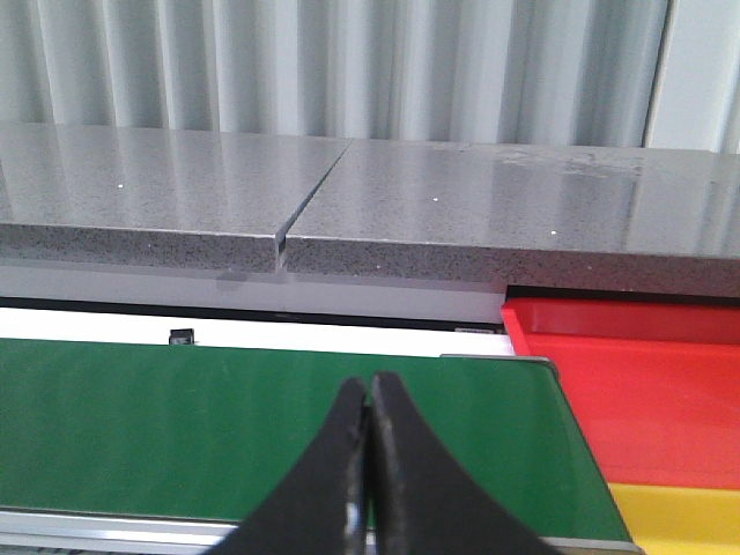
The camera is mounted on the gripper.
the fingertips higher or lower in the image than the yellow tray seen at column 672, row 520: higher
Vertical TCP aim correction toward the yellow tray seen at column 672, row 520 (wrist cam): down
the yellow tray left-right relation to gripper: right
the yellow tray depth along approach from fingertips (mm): 163
